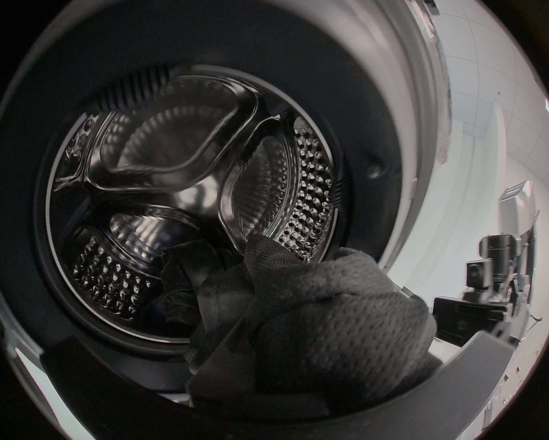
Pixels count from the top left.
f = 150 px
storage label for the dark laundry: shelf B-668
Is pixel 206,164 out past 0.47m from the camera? No.
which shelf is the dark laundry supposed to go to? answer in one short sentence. the dark laundry should go to shelf B-668.
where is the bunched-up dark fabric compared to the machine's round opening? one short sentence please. it's at the bottom of the round opening, partly inside the drum and hanging over the rim.
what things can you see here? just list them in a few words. washing machine drum, dark fabric, black rubber door seal, some dark equipment on the right
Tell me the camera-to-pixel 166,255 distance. Roughly 0.214m.
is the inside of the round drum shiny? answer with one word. yes
